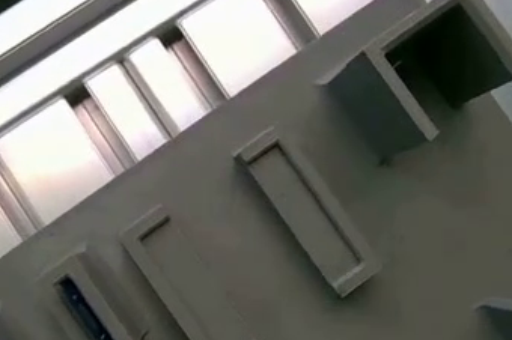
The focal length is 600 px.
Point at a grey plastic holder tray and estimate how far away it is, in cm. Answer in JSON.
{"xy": [155, 241], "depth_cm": 19.5}
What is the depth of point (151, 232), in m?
0.195
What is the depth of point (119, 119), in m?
0.212
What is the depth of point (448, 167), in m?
0.206
